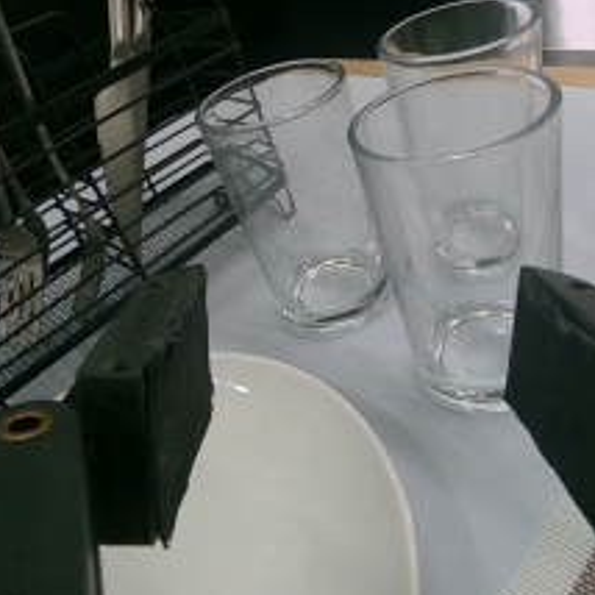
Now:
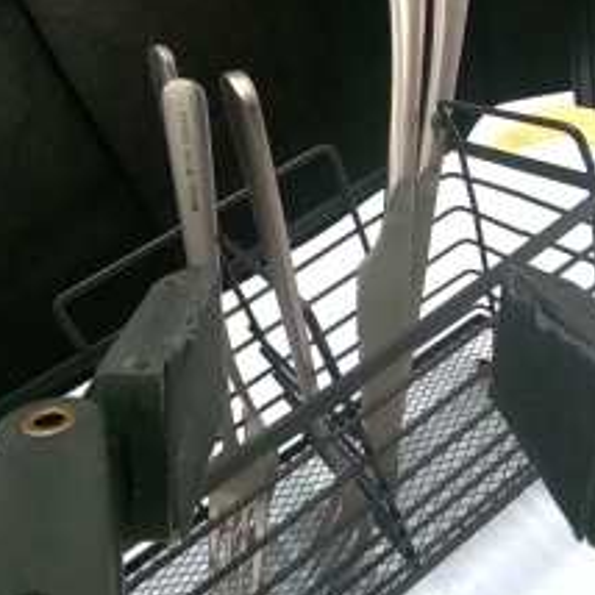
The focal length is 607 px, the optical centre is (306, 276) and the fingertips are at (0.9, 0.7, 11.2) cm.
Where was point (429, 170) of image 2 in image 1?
[142, 37]
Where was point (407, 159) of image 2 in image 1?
[123, 28]
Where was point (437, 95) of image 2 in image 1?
out of view
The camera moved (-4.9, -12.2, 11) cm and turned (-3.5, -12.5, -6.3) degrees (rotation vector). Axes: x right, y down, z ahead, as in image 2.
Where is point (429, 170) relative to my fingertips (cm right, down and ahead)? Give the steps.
Same point in image 1: (142, 37)
Lens distortion: small
With the camera's turn undone = (142, 37) rotated by (3.5, 12.5, 6.3) degrees = (304, -9)
Disparity in y = -9 - 170 = -179 px
Pixels from centre = -9 - 276 = -285 px
Depth = (focal length × move down - pixels from centre × move ahead) / disparity = (607 × (-12.2) - (-285) × 11) / (-179) = (-7405.4 - (-3135)) / (-179) = -4270.4 / (-179) = 23.9 cm
Right of the camera = (x - centre x) × depth / focal length = (429 - 306) × 23.9 / 607 = 4.8 cm
Down from the camera = (y - centre y) × depth / focal length = (170 - 276) × 23.9 / 607 = -4.2 cm
From the fingertips = (right, down, depth) - fingertips = (4.8, -4.2, 23.9) - (0.9, 0.7, 11.2) = (3.9, -4.9, 12.7) cm
Between the fingers? no
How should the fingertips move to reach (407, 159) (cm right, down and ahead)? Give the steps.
Same point in image 1: (123, 28)
Lens distortion: small
With the camera's turn undone = (123, 28) rotated by (3.5, 12.5, 6.3) degrees = (287, -18)
Disparity in y = -18 - 159 = -177 px
Pixels from centre = -18 - 276 = -294 px
Depth = (focal length × move down - pixels from centre × move ahead) / disparity = (607 × (-12.2) - (-294) × 11) / (-177) = (-7405.4 - (-3234)) / (-177) = -4171.4 / (-177) = 23.6 cm
Right of the camera = (x - centre x) × depth / focal length = (407 - 306) × 23.6 / 607 = 3.9 cm
Down from the camera = (y - centre y) × depth / focal length = (159 - 276) × 23.6 / 607 = -4.5 cm
From the fingertips = (right, down, depth) - fingertips = (3.9, -4.5, 23.6) - (0.9, 0.7, 11.2) = (3.0, -5.2, 12.4) cm
Between the fingers? no
